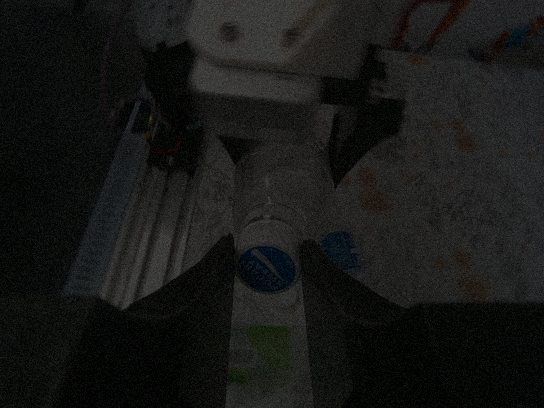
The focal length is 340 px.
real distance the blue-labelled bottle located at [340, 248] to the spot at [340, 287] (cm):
29.8
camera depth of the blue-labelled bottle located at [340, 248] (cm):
38.0
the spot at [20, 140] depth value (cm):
48.7
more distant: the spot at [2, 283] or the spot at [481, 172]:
spot at [481, 172]
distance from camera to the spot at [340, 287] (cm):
8.9
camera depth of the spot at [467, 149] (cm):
56.2
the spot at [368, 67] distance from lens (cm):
10.0
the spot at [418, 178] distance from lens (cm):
52.2
